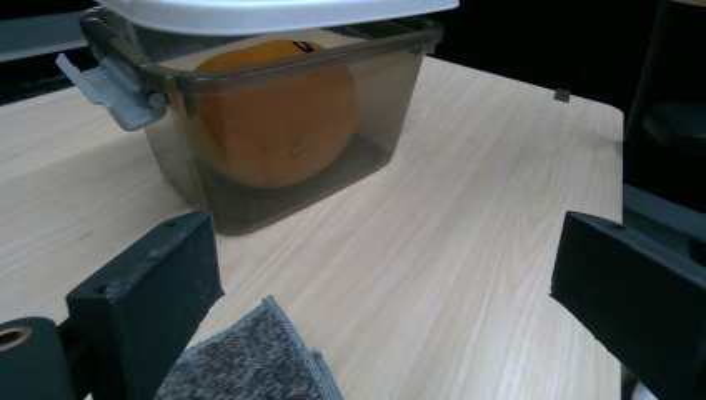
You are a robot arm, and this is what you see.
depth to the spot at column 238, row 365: 6.5 in
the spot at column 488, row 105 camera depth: 19.3 in
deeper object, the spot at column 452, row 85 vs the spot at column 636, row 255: the spot at column 452, row 85
